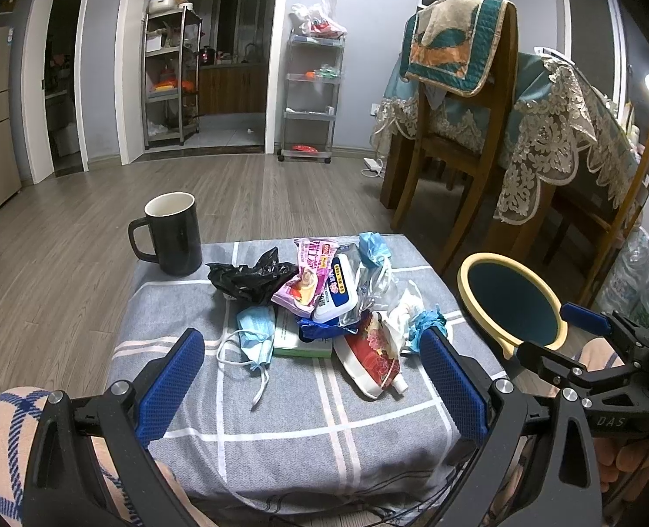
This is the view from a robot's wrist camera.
Please identify which of the bench near (x=272, y=430) and the blue face mask near (x=257, y=337) is nearest the camera. The bench
The pink wrapper near (x=307, y=273) and point (x=454, y=206): how much farther off is the second one? ~1069 mm
distance from camera to the black mug near (x=174, y=234)? ~344 mm
